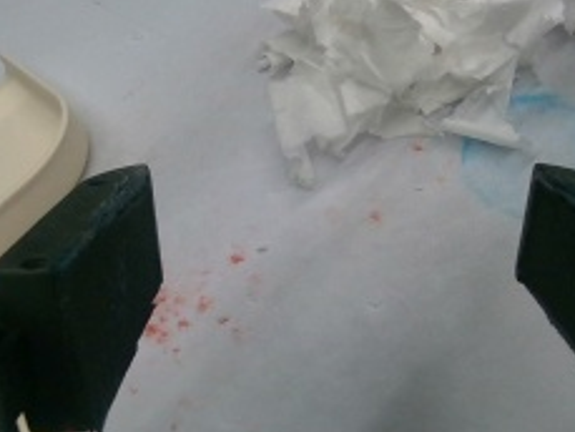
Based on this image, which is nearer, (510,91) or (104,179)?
(104,179)

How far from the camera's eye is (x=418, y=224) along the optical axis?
0.16m

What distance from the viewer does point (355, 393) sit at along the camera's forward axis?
0.454 feet

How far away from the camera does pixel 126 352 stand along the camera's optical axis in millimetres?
96

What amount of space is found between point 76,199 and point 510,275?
0.11 meters

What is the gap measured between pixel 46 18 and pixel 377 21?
20.2cm

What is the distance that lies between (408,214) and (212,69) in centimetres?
11.5

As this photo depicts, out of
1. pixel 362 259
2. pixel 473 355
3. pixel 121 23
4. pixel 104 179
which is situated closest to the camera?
pixel 104 179

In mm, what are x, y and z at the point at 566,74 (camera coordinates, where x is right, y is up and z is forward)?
(92, 47, 177)

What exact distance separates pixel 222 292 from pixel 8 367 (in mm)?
95

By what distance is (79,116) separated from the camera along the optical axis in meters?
0.24

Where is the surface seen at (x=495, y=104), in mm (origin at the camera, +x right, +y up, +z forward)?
(68, 37, 177)

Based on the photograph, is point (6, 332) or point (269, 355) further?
point (269, 355)

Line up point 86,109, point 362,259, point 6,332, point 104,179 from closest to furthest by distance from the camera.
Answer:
point 6,332, point 104,179, point 362,259, point 86,109

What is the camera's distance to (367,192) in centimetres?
17.3

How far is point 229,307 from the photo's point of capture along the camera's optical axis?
0.16 metres

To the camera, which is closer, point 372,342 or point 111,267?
point 111,267

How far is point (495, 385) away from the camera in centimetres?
12.9

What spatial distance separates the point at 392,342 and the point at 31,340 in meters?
0.09

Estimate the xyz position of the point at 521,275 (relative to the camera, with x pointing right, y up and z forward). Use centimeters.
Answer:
(4.8, -1.2, 11.0)

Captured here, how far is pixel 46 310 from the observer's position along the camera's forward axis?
76 mm

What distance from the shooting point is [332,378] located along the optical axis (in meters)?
0.14

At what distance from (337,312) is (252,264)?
0.03 meters
